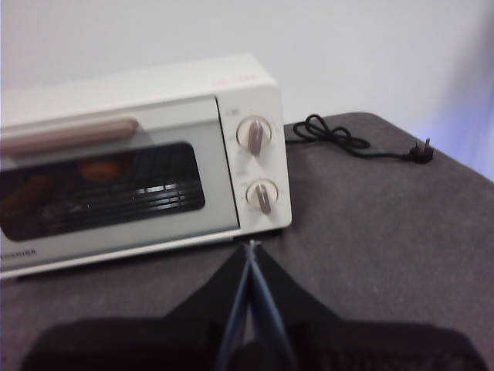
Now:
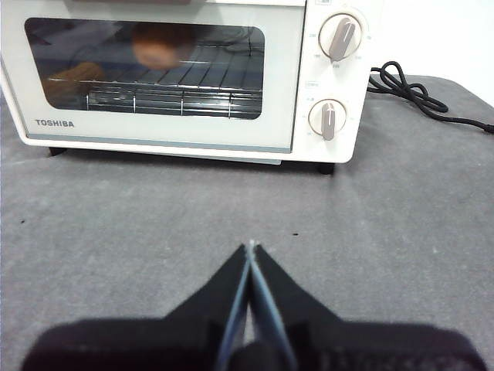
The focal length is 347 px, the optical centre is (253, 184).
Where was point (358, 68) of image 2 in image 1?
[275, 153]
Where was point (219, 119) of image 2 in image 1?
[170, 215]
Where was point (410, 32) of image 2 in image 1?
[323, 82]
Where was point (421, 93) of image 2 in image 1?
[344, 134]
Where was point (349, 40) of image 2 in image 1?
[261, 136]
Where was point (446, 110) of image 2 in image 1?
[368, 146]
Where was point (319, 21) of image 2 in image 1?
[234, 127]
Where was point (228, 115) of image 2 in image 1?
[178, 210]
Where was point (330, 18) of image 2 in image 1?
[242, 122]
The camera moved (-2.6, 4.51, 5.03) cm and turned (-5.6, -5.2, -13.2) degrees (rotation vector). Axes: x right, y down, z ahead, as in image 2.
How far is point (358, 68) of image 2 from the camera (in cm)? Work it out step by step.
Match in image 1: (275, 153)
Lens distortion: small
With the camera's turn undone = (275, 153) rotated by (5.6, 5.2, 13.2) degrees = (318, 128)
Disparity in y = 128 - 68 = 60 px
Pixels from centre = 128 - 184 = -56 px
Depth = (focal length · move down - pixels from centre · move ahead) / disparity = (347 · 4.51 - (-56) · 5.03) / 60 = (1564.97 - (-281.68)) / 60 = 1846.65 / 60 = 30.8 cm
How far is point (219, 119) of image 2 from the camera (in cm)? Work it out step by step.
Match in image 1: (170, 215)
Lens distortion: small
With the camera's turn undone = (170, 215) rotated by (5.6, 5.2, 13.2) degrees = (202, 165)
Disparity in y = 165 - 119 = 46 px
Pixels from centre = 165 - 184 = -19 px
Depth = (focal length · move down - pixels from centre · move ahead) / disparity = (347 · 4.51 - (-19) · 5.03) / 46 = (1564.97 - (-95.57)) / 46 = 1660.54 / 46 = 36.1 cm
